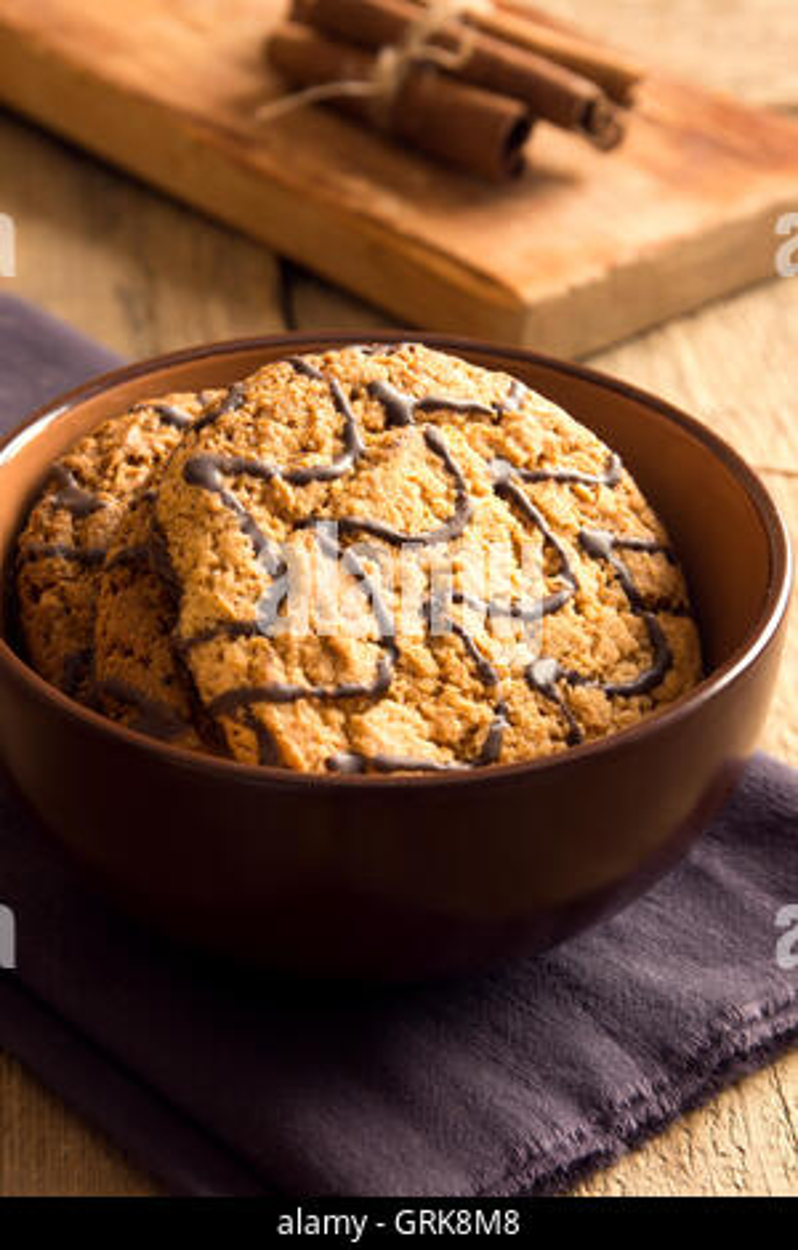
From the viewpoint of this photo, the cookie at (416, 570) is 15.6in away.
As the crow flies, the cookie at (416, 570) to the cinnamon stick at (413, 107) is 10.3in.
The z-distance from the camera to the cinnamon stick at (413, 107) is 24.9in.
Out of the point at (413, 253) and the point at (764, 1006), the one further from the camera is the point at (413, 253).
